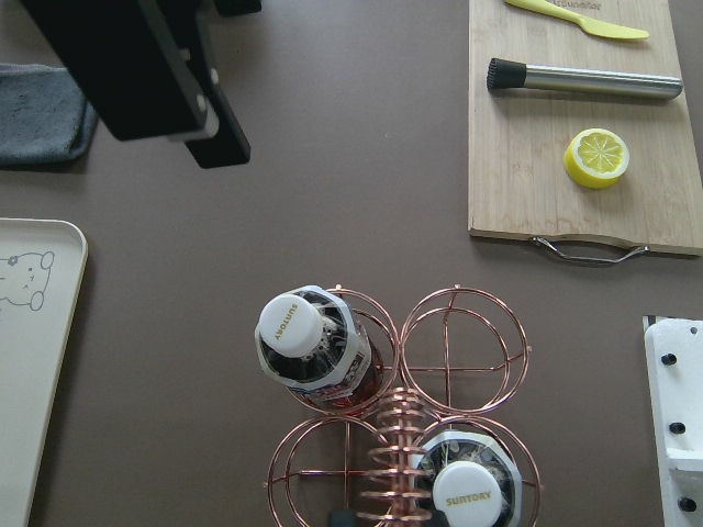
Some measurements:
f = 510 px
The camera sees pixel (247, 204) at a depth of 524 mm.
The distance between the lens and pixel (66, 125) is 537 mm.
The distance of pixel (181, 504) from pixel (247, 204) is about 282 mm.
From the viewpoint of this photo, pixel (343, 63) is 590 mm away.
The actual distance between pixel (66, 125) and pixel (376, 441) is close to 450 mm.
